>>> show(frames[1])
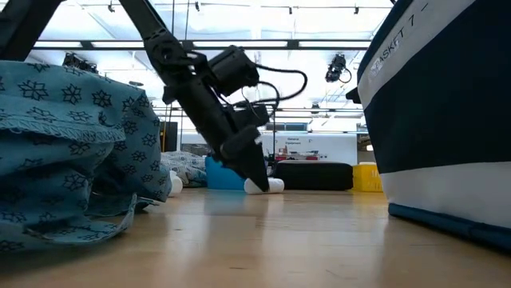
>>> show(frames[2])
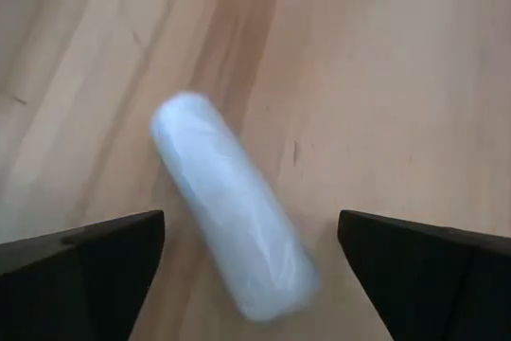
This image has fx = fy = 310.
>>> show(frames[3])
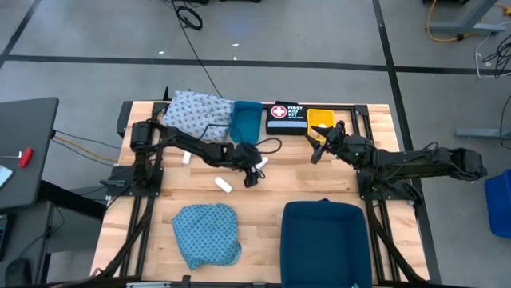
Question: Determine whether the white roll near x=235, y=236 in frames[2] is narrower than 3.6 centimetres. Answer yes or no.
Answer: Yes

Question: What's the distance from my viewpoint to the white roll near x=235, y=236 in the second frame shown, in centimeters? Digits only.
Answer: 9.4

